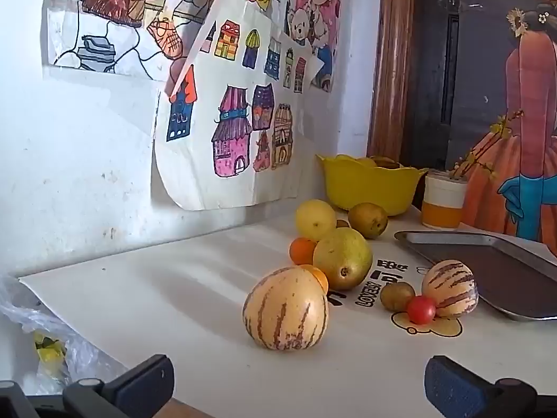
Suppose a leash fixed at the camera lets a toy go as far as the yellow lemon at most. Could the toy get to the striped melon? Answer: yes
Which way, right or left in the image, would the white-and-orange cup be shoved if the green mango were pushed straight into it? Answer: right
